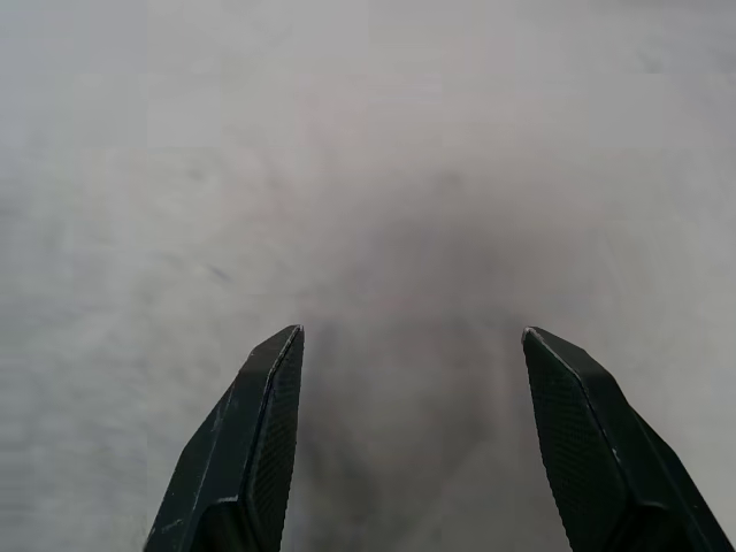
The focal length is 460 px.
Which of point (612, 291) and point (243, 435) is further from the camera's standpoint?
point (612, 291)

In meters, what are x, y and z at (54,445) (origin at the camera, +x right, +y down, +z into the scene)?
(-0.069, 0.038, 0.101)

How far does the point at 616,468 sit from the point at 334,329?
7.2 centimetres

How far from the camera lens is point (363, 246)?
0.439ft

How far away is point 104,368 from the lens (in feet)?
0.364

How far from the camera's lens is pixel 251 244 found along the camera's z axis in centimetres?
13.3

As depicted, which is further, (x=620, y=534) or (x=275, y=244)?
(x=275, y=244)

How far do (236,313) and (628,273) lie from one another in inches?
4.36

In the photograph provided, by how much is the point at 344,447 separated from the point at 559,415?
0.150 feet

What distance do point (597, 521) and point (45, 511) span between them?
0.106 metres

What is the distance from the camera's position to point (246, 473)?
0.209ft

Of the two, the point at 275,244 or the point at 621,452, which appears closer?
the point at 621,452

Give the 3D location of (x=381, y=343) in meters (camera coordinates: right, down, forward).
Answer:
(0.004, 0.017, 0.117)

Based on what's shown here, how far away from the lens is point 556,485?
0.084m

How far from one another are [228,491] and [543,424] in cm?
6.1

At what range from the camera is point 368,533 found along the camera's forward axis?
3.62 inches

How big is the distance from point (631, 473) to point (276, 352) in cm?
6.1

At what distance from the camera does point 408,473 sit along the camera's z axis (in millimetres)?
98

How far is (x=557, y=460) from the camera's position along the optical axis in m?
0.083

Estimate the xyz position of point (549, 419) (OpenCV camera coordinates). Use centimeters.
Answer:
(3.6, 2.8, 8.7)

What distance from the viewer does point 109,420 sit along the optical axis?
104 mm
